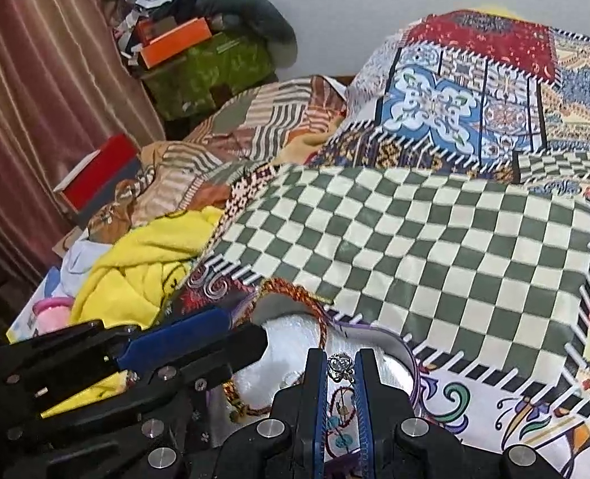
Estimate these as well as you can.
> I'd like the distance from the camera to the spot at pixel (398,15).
43 inches.
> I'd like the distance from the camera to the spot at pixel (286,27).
52 inches.
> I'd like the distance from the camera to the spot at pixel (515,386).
5 inches.
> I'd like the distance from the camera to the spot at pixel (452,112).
15 inches.
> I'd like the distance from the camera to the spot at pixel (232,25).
49 inches.
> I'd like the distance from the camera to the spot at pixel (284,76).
63 inches.
